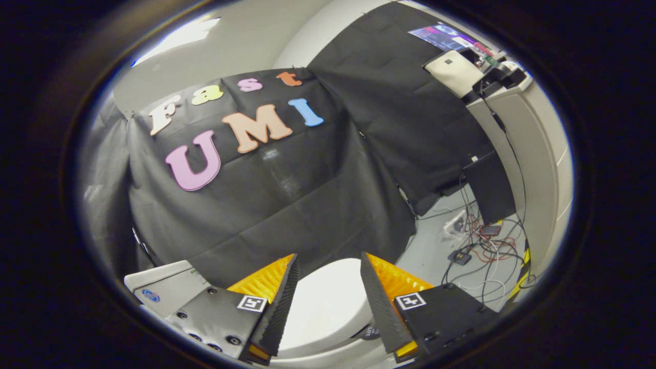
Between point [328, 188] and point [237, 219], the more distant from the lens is point [328, 188].
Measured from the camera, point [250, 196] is 683 mm away.
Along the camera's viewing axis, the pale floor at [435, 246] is 700 mm out.
